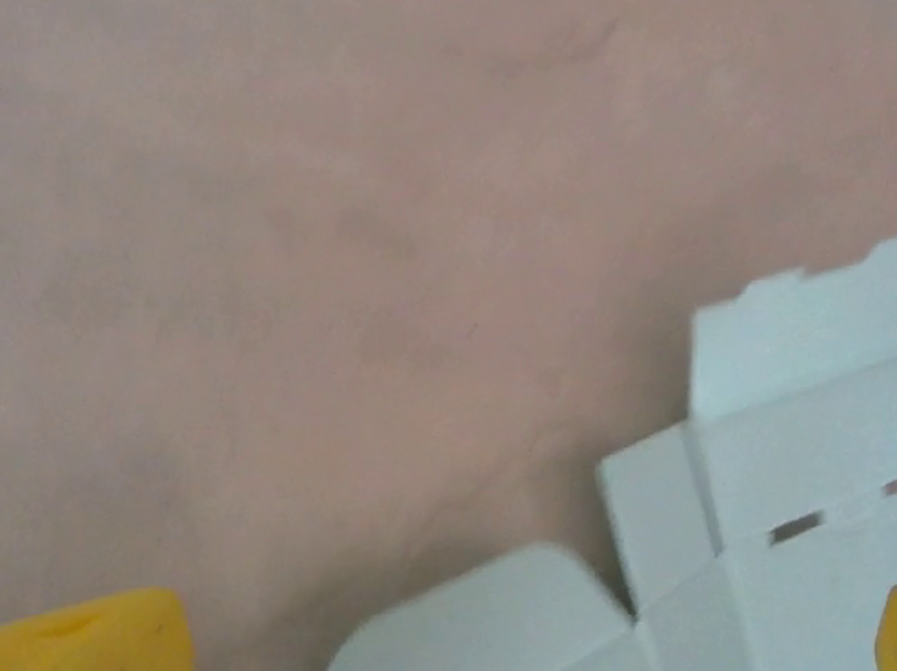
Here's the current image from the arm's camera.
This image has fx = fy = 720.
Q: gripper to the paper box @ 846,462: go left or go right?
A: right
Q: Estimate how much forward motion is left before the fingertips draw even with the paper box @ 846,462. [cm] Round it. Number only.
A: 13
